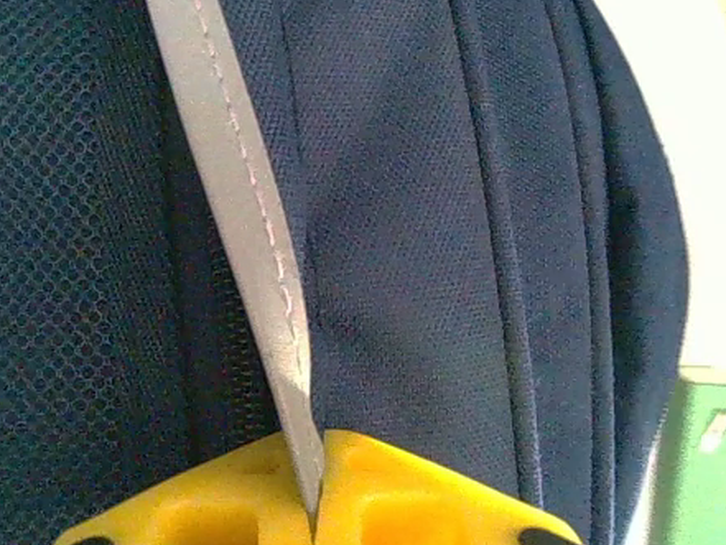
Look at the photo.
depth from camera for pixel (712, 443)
Approx. 23.8 centimetres

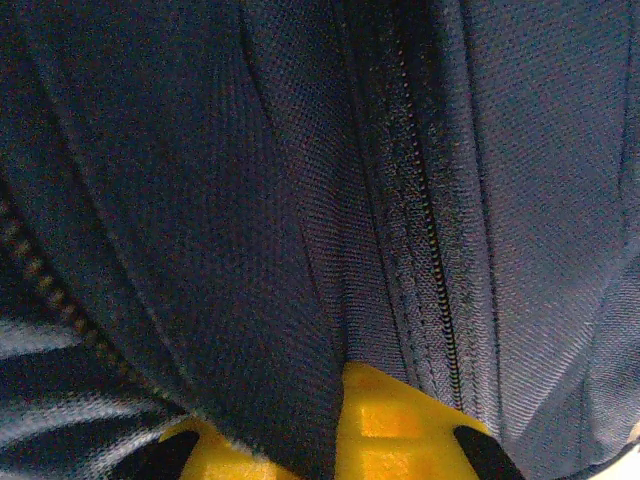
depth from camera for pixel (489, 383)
Approx. 10.6 centimetres

